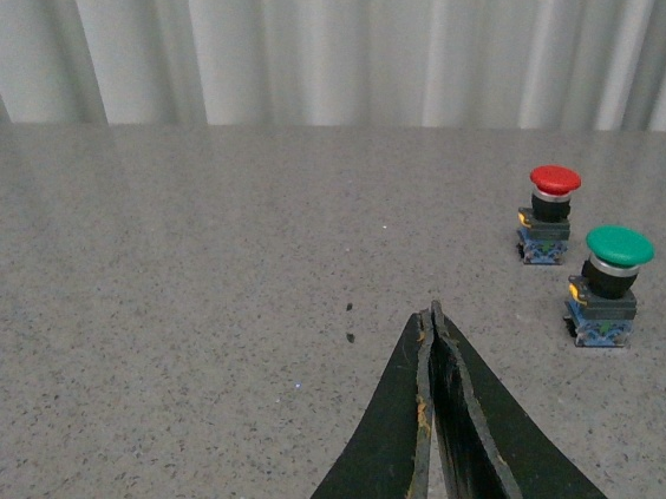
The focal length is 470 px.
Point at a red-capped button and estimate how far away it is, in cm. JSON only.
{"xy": [555, 179], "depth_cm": 36.1}
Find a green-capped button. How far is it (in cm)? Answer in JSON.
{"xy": [620, 245], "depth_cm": 28.0}
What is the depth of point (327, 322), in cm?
33.0
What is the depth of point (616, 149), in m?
0.632
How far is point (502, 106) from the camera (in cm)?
70.0
